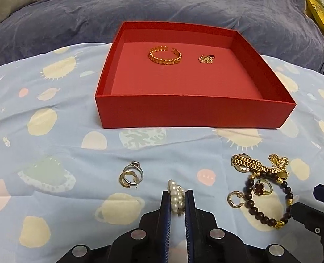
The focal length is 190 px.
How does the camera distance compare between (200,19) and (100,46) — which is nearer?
(100,46)

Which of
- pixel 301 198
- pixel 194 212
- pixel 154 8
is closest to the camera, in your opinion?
pixel 194 212

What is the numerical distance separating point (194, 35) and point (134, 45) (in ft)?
0.407

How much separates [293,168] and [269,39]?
32.44 inches

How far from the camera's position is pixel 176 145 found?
0.676 ft

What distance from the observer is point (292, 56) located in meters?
0.793

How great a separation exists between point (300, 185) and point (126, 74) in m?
0.290

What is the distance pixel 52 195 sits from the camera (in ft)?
0.510

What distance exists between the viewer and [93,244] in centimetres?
13.3

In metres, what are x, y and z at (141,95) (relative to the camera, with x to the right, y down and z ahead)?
(-0.020, -0.035, 0.183)

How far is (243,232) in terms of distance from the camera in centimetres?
14.7

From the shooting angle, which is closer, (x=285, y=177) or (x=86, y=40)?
(x=285, y=177)

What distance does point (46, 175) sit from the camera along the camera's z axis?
0.527ft

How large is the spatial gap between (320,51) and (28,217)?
4.472 feet

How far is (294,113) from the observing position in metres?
0.269

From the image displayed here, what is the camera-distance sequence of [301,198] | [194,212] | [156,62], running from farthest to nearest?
[156,62]
[301,198]
[194,212]

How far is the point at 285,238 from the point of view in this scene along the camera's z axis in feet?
0.463

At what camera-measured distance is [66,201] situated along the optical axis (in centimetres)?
15.4

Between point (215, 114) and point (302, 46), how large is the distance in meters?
1.005

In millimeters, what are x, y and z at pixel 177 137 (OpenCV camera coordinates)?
(17, 7, 213)

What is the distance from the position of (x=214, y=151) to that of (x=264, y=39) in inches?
33.02

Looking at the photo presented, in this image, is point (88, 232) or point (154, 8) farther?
point (154, 8)

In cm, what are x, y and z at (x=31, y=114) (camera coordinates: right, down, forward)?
(-18.2, -2.8, 22.1)
